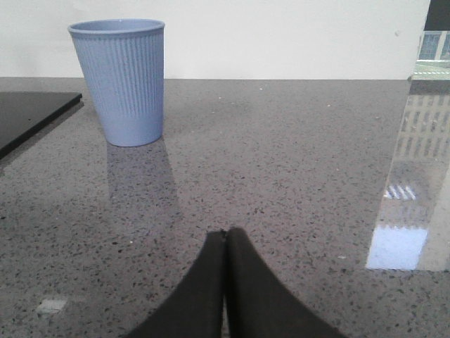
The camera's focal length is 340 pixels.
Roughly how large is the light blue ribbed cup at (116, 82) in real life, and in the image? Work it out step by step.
Physical size ≈ 12.2 cm
Edge pixels: (116, 19), (116, 145)
Size in pixels = 145 − 19 = 126 px
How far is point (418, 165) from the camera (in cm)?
29.9
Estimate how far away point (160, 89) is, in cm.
32.4
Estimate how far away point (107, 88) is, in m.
0.296
